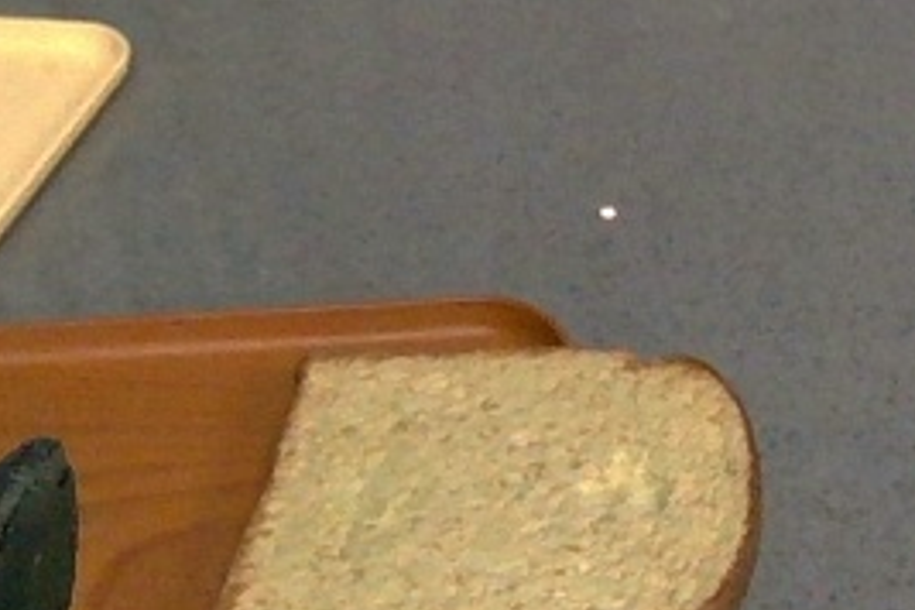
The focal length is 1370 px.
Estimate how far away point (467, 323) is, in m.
0.474
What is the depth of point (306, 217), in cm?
54.0
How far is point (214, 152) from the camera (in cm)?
58.3
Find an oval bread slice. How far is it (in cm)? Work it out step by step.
Position in the image: (484, 522)
Edge pixels: (251, 524), (759, 524)
Size in the image = 759 - 251 = 508 px
Real size ≈ 13.9 cm
Depth = focal length × real size / size in the image = 1370 × 13.9 / 508 = 37.5 cm
